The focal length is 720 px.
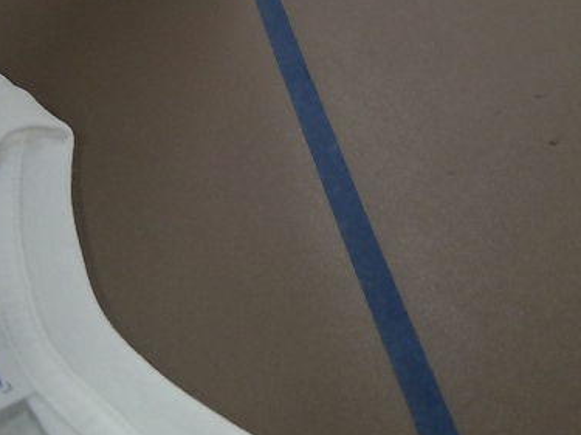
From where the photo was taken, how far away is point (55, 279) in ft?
0.713

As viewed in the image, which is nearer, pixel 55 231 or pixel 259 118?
pixel 55 231

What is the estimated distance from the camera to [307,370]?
20.3cm

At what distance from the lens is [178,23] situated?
28.2 centimetres

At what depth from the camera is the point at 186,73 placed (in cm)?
26.7

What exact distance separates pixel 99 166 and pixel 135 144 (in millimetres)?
15

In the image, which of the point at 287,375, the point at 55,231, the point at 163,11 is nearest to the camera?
the point at 287,375

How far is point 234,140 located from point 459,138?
3.03 inches

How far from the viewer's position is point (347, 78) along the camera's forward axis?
265 mm

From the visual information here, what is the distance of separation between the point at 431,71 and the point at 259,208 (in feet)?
0.283

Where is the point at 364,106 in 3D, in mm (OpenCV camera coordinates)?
(26, -40, 258)

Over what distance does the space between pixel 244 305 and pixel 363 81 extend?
100 millimetres

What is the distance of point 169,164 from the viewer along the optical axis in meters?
0.244

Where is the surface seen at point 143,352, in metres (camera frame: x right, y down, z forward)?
(-0.043, 0.039, 0.206)

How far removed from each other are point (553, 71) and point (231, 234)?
13.3cm

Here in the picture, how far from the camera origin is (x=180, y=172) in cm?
24.1

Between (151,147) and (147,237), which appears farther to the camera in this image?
(151,147)

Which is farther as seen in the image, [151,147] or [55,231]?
[151,147]

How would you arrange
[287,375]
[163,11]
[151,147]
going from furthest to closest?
[163,11]
[151,147]
[287,375]

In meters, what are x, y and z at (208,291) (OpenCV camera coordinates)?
(-0.025, 0.023, 0.217)

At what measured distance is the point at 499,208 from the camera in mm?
234

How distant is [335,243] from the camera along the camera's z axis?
0.226 metres

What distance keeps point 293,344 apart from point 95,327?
5.9 cm
